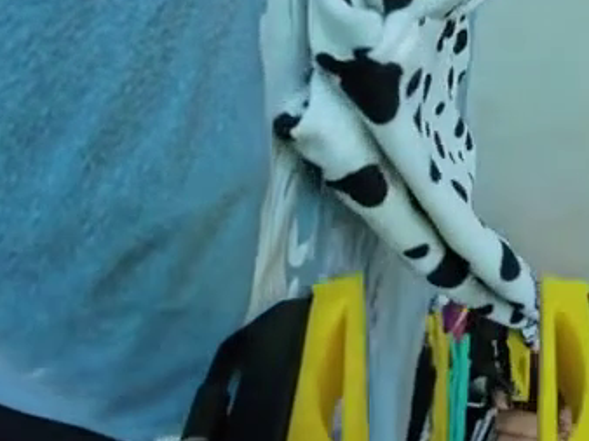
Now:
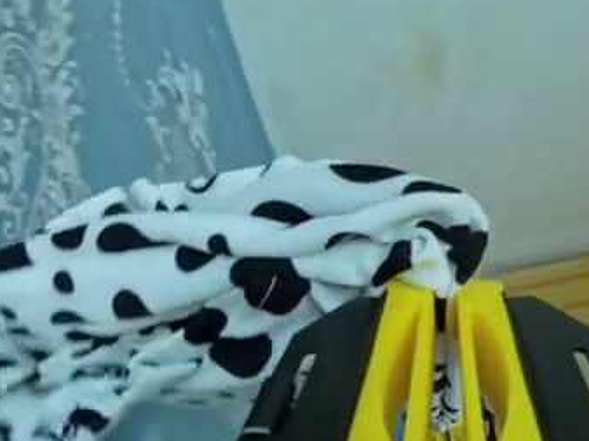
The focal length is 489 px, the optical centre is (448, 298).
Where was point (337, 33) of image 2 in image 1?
[566, 74]
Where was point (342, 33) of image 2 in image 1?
[571, 76]
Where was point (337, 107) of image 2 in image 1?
[535, 137]
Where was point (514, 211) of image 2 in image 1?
out of view
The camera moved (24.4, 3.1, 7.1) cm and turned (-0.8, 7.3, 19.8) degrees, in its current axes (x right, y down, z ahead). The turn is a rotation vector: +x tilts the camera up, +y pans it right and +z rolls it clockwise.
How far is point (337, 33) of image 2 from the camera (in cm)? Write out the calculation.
In image 1: (566, 74)
Lens distortion: too large to triangulate
Depth ≈ 121.8 cm
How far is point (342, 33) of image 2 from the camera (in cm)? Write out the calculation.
In image 1: (571, 76)
Lens distortion: too large to triangulate
Depth ≈ 122.1 cm
